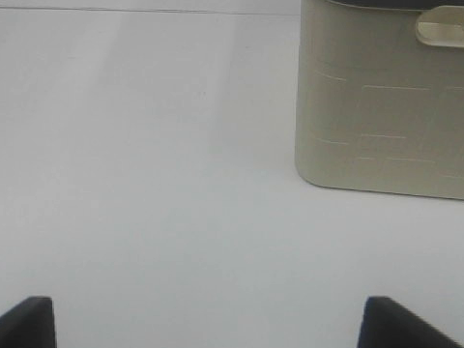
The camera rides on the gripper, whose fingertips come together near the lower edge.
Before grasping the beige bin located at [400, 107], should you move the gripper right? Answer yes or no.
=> Yes.
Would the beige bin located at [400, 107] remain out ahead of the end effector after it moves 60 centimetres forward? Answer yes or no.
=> No.
